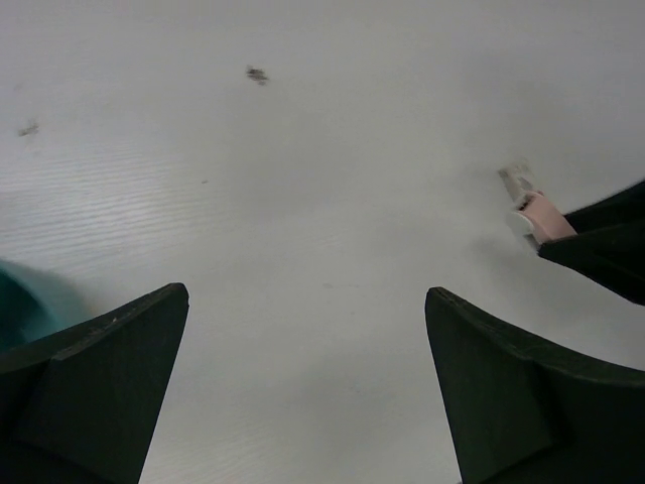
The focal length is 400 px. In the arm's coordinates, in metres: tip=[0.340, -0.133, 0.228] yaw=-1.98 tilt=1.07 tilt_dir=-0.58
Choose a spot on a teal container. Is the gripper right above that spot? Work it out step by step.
Teal container: pixel (45, 297)
Where the gripper would land: (239, 304)
Gap right in the picture ≈ -0.122 m
Gap up in the picture ≈ -0.001 m
Picture right, in the arm's axes = (cos(yaw), sin(yaw)) = (cos(-1.98), sin(-1.98)) = (-0.398, -0.917)
Picture up, in the arm's axes = (-sin(yaw), cos(yaw)) = (0.917, -0.398)
Move = gap right · picture right + gap up · picture up = -0.122 · (-0.398, -0.917) + (-0.001) · (0.917, -0.398) = (0.048, 0.112) m
Goal = tip + move = (0.340, -0.133) + (0.048, 0.112) = (0.388, -0.021) m
Length of the move = √(0.048² + 0.112²) = 0.122 m
Lined up (within 0.02 m)? 0.122 ≥ 0.02, so no
